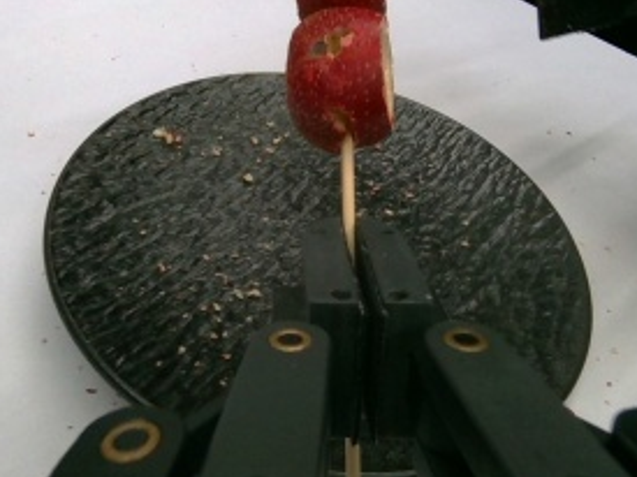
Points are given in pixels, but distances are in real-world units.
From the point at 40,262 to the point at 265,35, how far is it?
23.2cm

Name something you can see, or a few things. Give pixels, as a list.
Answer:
- thin wooden skewer [346,191]

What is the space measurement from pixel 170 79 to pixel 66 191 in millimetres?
129

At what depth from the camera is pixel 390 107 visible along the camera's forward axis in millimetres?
110

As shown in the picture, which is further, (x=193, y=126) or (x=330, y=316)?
(x=193, y=126)

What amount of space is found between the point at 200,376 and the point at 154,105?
138 millimetres

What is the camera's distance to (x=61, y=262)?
6.25 inches

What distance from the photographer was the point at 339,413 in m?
0.08

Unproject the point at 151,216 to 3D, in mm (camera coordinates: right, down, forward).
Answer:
(-65, -9, 192)

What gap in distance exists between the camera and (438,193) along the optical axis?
239 millimetres

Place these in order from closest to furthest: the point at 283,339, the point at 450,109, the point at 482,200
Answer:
the point at 283,339, the point at 482,200, the point at 450,109

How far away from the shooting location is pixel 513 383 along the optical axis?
6.3cm

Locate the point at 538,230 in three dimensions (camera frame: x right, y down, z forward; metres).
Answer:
(0.095, -0.004, 0.222)

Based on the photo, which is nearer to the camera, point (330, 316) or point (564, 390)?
point (330, 316)

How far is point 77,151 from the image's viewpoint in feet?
0.64

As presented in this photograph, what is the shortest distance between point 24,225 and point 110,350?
86 mm

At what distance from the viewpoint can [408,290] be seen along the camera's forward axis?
80mm

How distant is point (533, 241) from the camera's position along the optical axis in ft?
0.71
